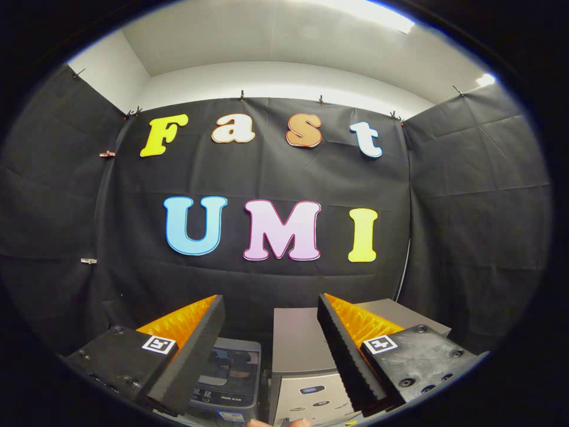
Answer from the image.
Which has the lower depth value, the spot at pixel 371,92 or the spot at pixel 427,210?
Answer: The spot at pixel 427,210.
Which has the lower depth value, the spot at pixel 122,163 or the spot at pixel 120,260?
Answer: The spot at pixel 120,260.
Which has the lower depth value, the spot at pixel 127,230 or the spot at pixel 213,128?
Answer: The spot at pixel 127,230.
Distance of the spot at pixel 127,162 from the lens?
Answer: 0.827 metres.
